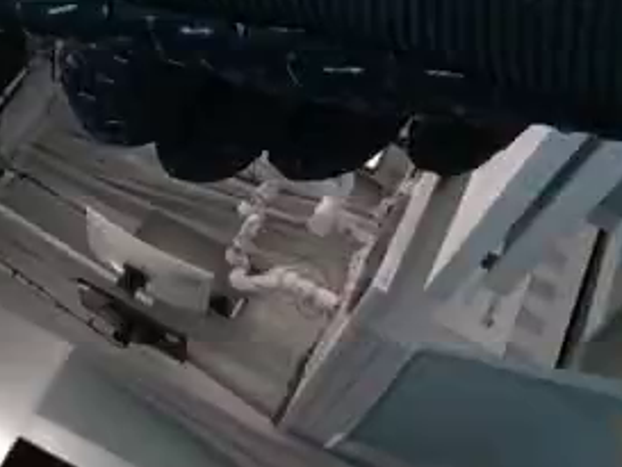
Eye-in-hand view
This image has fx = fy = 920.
what is distance of the spot at pixel (465,44) to the camera
Answer in inches. Roughly 3.0 inches
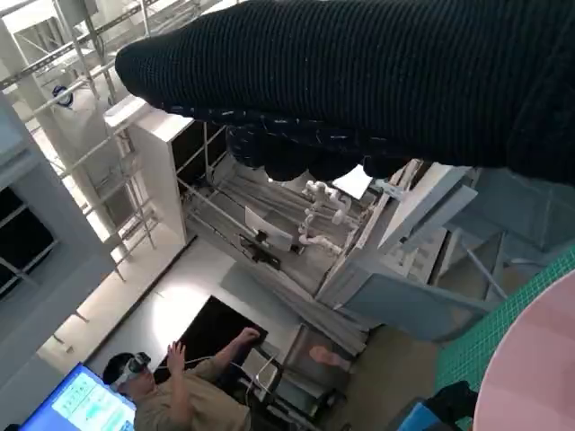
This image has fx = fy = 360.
what is distance of the spot at pixel (364,25) to the camera
Answer in inches. Roughly 2.6 inches
